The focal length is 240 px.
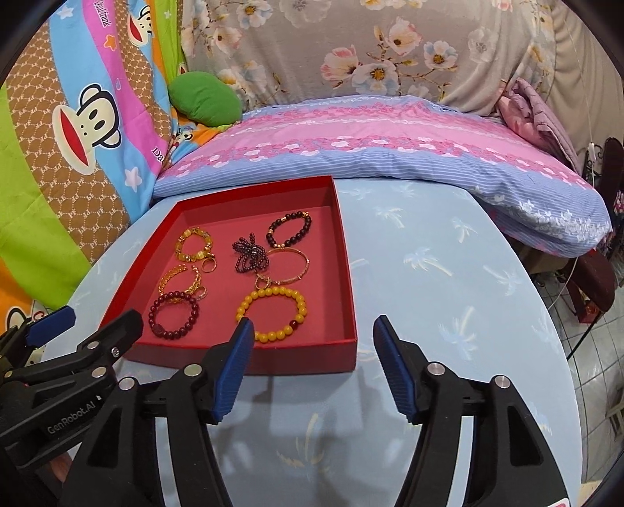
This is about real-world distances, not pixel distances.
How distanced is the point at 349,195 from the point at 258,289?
0.21 meters

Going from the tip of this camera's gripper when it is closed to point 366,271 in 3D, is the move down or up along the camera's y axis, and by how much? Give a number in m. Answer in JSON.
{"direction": "up", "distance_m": 0.027}

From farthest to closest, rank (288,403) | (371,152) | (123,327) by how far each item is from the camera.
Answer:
(371,152) > (288,403) > (123,327)

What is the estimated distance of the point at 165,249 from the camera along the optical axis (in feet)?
0.96

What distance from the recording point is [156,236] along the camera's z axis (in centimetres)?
27.3

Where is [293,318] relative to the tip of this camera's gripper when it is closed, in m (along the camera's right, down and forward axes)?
(-0.019, 0.014, 0.082)

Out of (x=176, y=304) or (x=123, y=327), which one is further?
(x=176, y=304)

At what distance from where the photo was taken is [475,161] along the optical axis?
362 mm

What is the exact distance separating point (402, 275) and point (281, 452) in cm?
19.3

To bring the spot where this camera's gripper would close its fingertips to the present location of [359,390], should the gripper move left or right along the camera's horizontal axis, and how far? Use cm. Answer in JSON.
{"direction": "right", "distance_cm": 3.3}

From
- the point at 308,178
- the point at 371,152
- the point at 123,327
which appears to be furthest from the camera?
the point at 371,152

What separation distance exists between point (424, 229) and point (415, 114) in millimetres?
701

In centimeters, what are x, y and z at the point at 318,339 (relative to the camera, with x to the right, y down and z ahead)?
(0.5, 6.4, 19.2)

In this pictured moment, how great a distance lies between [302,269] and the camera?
25.6 centimetres

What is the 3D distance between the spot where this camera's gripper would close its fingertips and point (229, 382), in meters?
0.06

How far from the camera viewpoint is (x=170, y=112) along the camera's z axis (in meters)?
0.58

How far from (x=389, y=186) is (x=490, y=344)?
0.29m

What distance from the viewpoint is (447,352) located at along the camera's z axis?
16.5 cm

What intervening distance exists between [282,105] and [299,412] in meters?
1.22

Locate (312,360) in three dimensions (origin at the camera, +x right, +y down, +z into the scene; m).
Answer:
(-0.001, 0.065, 0.151)

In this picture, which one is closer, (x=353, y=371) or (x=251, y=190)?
(x=353, y=371)

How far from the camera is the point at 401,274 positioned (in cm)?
23.3

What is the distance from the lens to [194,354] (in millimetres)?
151

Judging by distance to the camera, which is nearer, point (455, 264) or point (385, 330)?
point (385, 330)

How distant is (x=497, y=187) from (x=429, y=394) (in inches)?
17.56

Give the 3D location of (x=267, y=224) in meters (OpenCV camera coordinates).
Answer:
(-0.063, -0.052, 0.326)

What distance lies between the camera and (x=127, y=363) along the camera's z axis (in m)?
0.19
